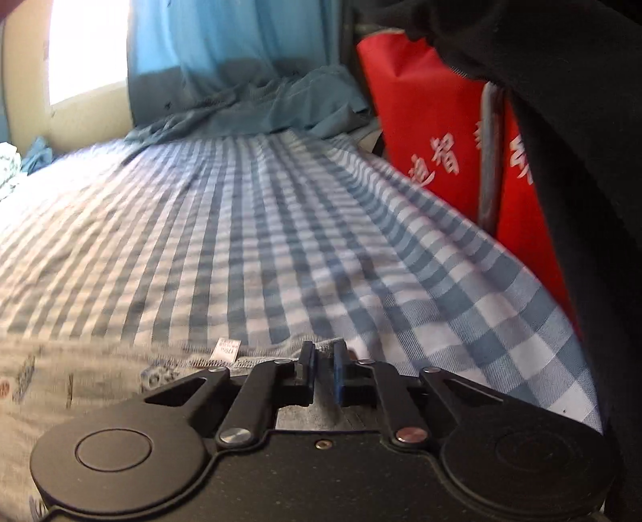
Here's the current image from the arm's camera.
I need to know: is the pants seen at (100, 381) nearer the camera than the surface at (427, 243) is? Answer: Yes.
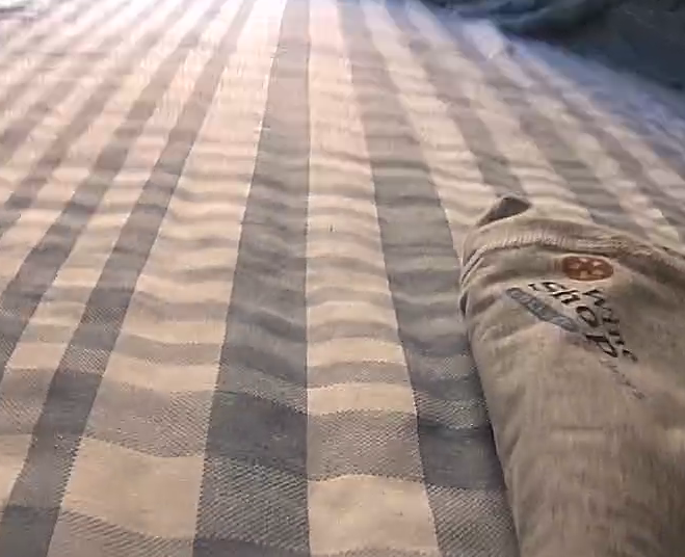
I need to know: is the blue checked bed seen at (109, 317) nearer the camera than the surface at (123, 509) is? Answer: No.
